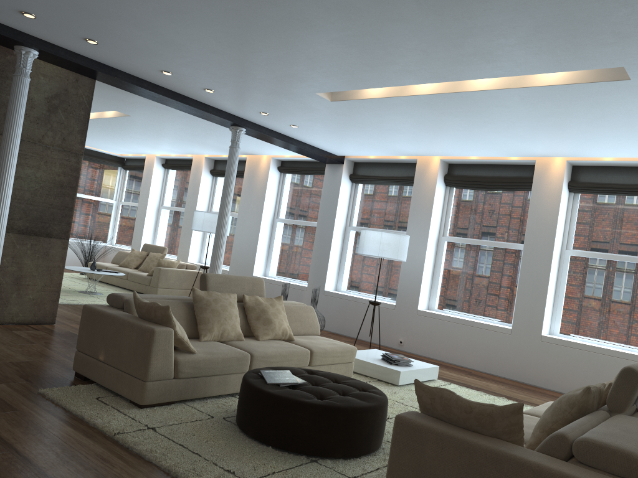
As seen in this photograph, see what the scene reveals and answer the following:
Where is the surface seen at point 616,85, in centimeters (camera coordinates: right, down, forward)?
(241, -124, 448)

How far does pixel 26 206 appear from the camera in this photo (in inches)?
238

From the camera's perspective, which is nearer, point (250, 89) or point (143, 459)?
point (143, 459)

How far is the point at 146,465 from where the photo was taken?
2991 mm

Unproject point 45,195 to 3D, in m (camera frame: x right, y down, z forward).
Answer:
(-3.06, -0.48, 6.18)

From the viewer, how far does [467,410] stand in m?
2.46

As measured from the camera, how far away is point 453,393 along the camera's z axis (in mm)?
2546

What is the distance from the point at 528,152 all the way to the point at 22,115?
5.95 m

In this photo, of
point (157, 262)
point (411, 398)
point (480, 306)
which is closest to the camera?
point (411, 398)

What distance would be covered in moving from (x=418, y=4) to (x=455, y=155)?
4628 mm

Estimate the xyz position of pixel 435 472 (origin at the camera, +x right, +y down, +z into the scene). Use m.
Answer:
(0.51, 1.03, 2.44)

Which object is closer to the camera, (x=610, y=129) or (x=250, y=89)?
(x=610, y=129)

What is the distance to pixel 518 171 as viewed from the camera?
26.2 feet

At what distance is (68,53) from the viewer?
5.80 meters

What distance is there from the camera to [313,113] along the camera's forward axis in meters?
6.87

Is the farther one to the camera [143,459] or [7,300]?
[7,300]

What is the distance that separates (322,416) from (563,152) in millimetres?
5103

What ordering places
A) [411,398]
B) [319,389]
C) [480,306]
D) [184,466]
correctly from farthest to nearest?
[480,306] → [411,398] → [319,389] → [184,466]

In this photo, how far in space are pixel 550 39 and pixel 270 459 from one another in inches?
132

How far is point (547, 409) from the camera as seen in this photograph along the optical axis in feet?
9.96

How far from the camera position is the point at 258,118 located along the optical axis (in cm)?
760

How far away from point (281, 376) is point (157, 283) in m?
6.79

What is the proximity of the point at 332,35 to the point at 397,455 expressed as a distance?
317cm
